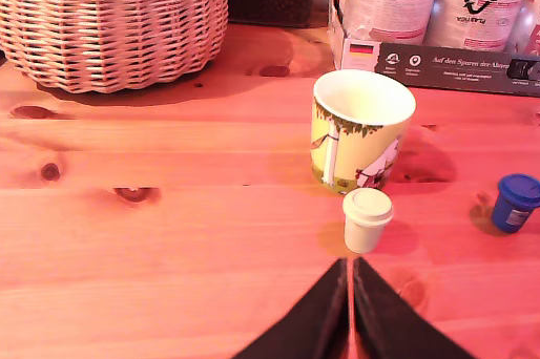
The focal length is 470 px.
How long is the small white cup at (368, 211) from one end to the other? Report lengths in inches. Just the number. 1.9
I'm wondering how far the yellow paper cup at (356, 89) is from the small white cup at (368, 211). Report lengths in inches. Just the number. 5.1
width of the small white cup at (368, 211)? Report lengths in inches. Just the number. 1.2
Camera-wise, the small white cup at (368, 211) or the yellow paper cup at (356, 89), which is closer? small white cup
